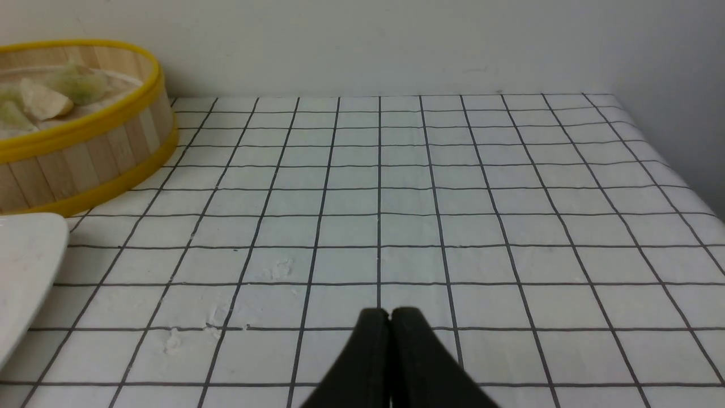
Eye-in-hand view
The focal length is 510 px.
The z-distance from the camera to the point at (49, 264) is 13.6 inches.
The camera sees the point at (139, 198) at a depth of 17.7 inches.
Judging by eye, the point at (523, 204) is 16.9 inches from the camera.
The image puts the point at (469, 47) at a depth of 22.6 inches.
